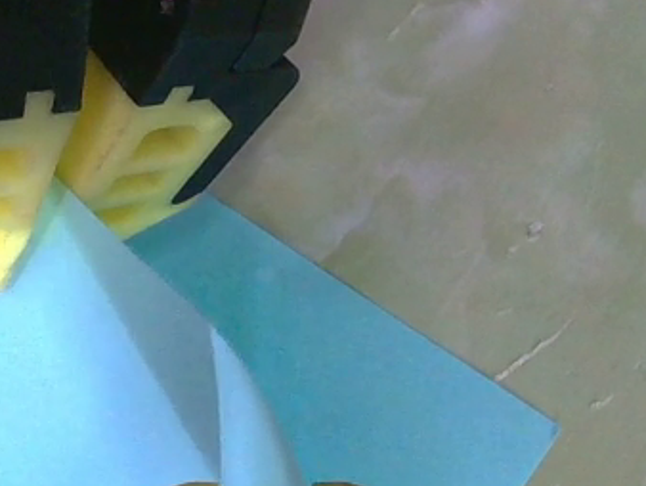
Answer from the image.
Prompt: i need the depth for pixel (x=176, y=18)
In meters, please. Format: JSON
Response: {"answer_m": 0.084}

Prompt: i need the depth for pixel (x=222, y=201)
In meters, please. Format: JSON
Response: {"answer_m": 0.164}

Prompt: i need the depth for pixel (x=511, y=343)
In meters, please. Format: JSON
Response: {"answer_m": 0.136}

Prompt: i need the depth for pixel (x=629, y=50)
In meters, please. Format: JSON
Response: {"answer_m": 0.146}

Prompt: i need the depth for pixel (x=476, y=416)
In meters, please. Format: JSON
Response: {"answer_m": 0.134}

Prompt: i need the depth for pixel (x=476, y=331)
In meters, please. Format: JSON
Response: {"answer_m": 0.138}

